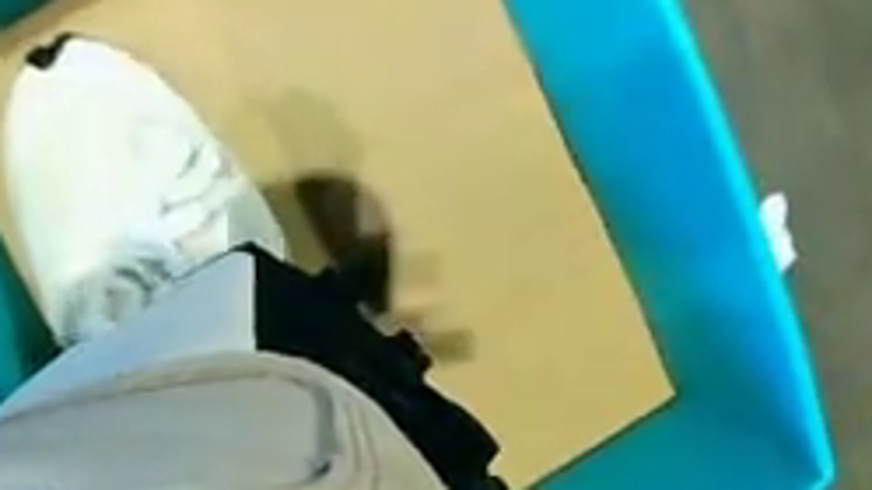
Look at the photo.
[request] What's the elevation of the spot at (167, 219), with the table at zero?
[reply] about 8.9 cm
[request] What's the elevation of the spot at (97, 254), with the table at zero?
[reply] about 8.5 cm
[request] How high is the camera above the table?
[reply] about 36.5 cm
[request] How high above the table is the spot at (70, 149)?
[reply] about 7.0 cm
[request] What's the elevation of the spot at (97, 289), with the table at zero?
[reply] about 8.9 cm
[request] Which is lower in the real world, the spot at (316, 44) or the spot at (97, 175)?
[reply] the spot at (316, 44)
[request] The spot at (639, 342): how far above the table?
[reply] about 0.0 cm
